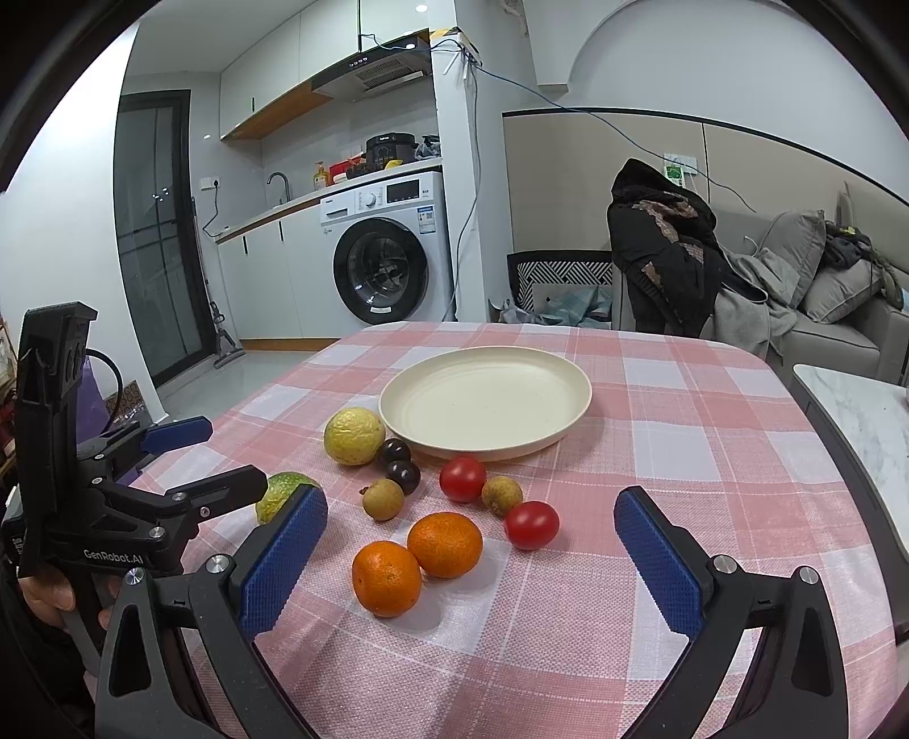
Operator: Judging by the image, how wide do you think the tomato is in inches?
Robot: 1.2
Operator: Along the viewing direction, how far away is the empty cream plate in inches?
Robot: 12.7
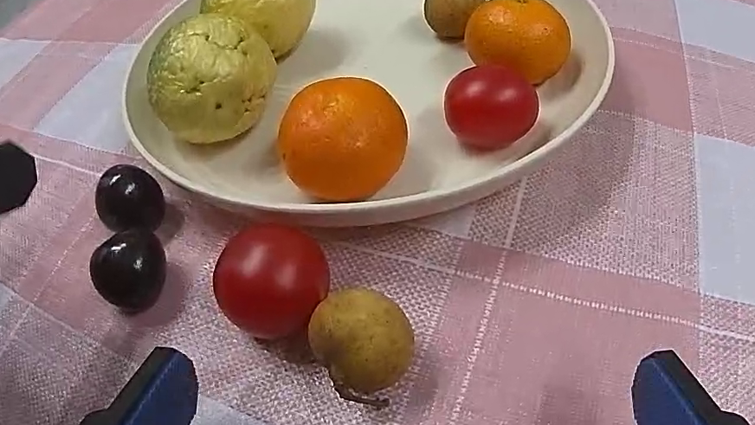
Operator: Judging by the image, how wide do you think the loose longan is in inches?
Robot: 1.0
Operator: Along the viewing direction, how far away is the plums in inches?
Robot: 5.4
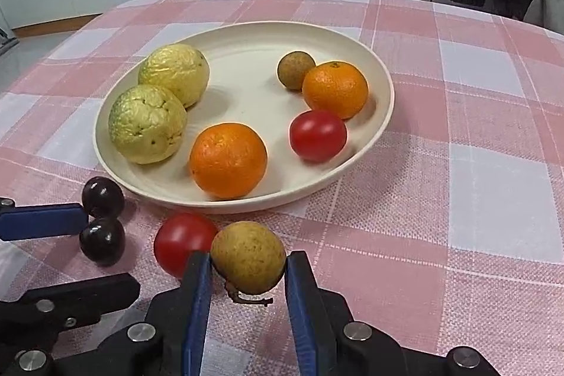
Operator: Judging by the image, how wide do you think the small round brown fruit is in inches?
Robot: 1.0
Operator: Along the viewing direction, how far away is the small round brown fruit in inches?
Robot: 4.5
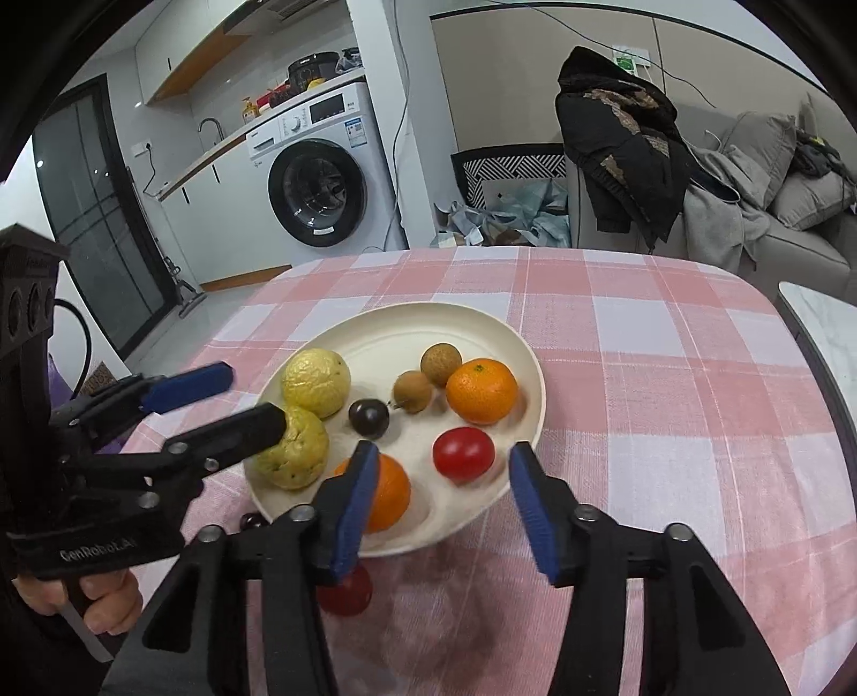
Operator: Along the viewing direction, how far away is the tabletop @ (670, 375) in inches?
Robot: 7.5
